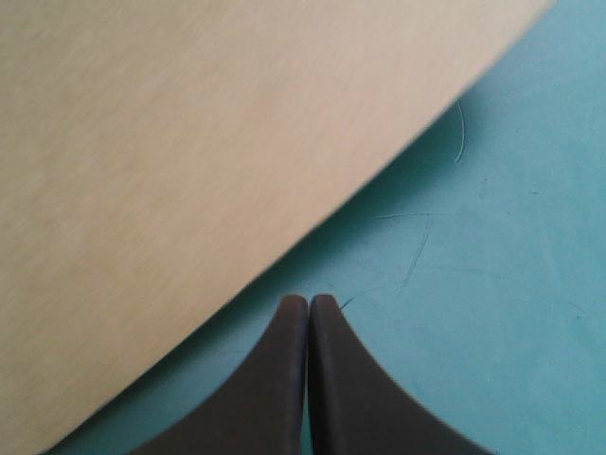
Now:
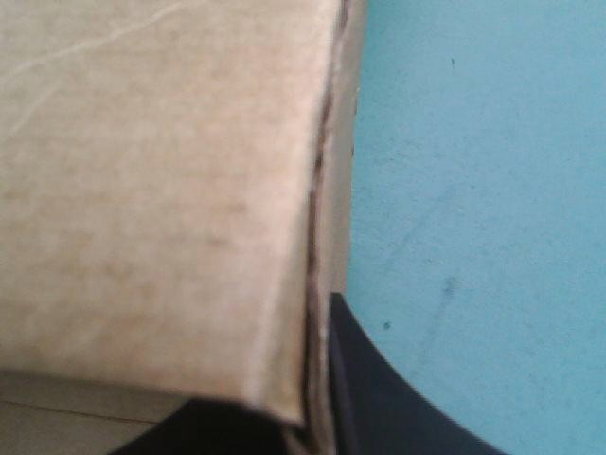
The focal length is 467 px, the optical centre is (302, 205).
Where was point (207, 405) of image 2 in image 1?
on the gripper
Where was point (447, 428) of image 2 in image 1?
on the gripper
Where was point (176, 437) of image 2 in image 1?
on the gripper
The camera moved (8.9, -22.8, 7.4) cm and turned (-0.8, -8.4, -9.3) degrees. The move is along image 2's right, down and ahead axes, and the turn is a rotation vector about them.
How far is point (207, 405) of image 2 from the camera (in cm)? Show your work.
In image 1: it moves with the camera, so can't triangulate
Depth ≈ 7.3 cm
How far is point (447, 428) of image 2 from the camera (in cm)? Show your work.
In image 1: it moves with the camera, so can't triangulate
Depth ≈ 6.6 cm
